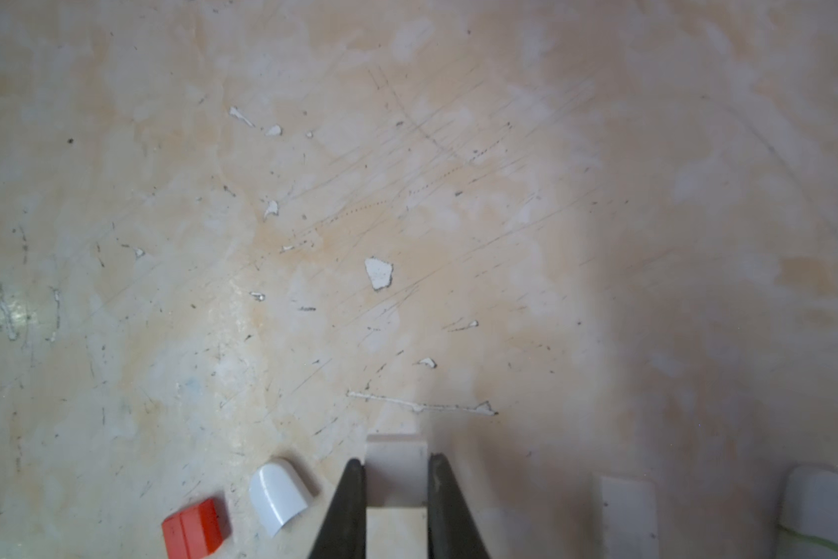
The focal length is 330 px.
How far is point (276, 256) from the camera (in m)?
0.145
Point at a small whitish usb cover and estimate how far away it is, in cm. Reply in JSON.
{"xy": [395, 466], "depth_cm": 9.2}
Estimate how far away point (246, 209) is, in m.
0.150
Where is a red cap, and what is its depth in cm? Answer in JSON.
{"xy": [195, 531], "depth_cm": 12.2}
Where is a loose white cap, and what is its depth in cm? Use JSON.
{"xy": [278, 495], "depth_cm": 12.2}
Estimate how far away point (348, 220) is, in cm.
14.6
